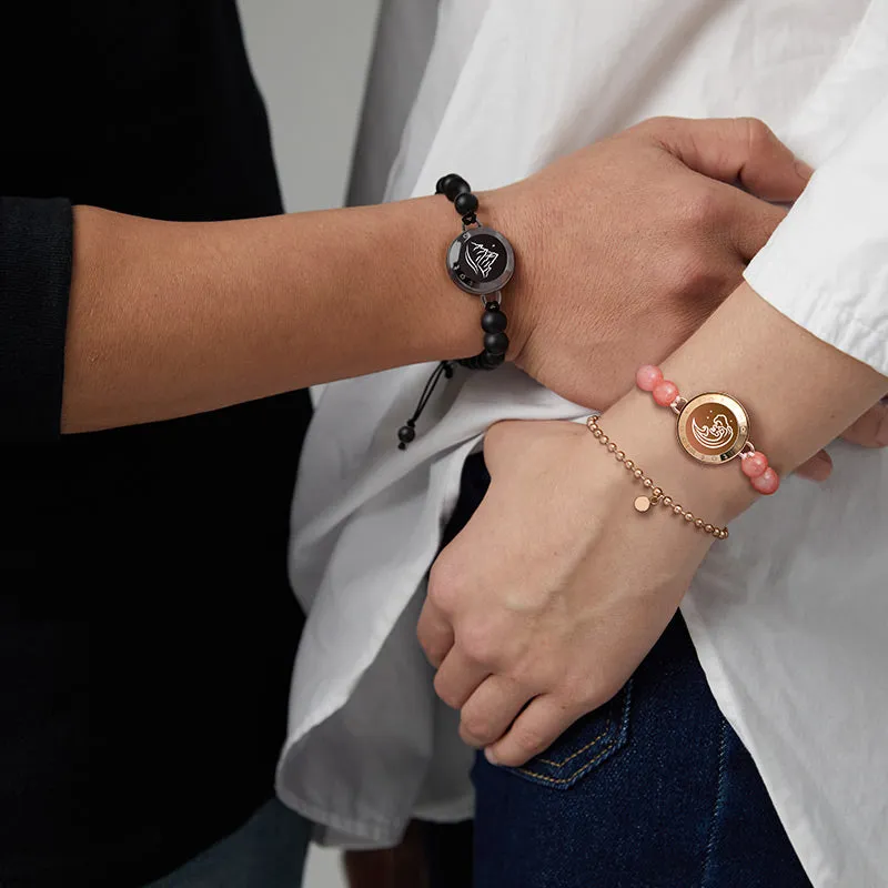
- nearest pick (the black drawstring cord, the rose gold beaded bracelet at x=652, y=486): the rose gold beaded bracelet
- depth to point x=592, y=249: 19.9 in
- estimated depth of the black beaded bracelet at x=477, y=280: 19.7 in
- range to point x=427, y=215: 20.1 in
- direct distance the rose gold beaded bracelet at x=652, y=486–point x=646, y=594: 1.4 in
